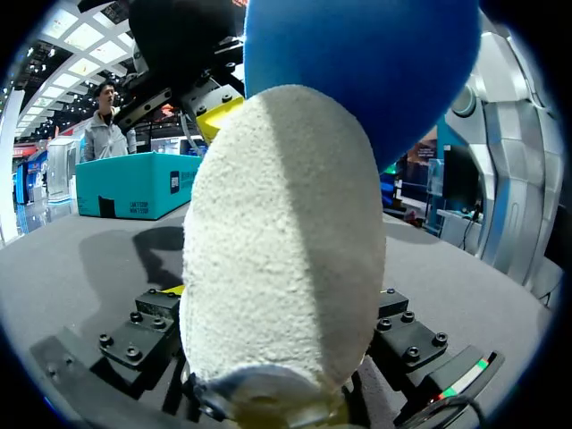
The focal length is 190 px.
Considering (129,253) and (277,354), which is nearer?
(277,354)

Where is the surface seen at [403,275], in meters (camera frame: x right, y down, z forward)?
(0.150, 0.075, 0.186)

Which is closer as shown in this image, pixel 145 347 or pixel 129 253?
pixel 145 347

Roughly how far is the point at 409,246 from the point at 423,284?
0.135 meters

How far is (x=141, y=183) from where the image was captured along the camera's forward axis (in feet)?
1.010

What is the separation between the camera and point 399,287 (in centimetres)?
16.4

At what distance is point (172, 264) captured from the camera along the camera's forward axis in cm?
18.9

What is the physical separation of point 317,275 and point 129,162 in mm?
423

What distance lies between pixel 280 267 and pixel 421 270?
0.248 metres

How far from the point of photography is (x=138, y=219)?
32.6 cm

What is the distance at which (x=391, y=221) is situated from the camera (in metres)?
0.441

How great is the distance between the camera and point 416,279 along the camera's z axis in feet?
0.573

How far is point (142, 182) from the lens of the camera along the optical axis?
1.010 ft

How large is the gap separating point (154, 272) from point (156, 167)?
0.244m

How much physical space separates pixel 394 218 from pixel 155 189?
602 millimetres

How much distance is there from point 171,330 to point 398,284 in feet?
0.689

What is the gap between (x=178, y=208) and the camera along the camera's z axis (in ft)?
1.450

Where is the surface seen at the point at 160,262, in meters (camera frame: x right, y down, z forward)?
(-0.143, 0.058, 0.189)

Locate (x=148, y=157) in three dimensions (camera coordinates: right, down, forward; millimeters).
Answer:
(-259, -111, 297)

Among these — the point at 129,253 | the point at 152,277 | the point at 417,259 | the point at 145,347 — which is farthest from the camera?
the point at 417,259

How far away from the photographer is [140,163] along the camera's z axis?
11.66 inches

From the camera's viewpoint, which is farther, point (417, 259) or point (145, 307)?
point (417, 259)

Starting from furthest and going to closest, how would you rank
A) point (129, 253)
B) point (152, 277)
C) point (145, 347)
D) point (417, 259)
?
point (417, 259) → point (129, 253) → point (152, 277) → point (145, 347)
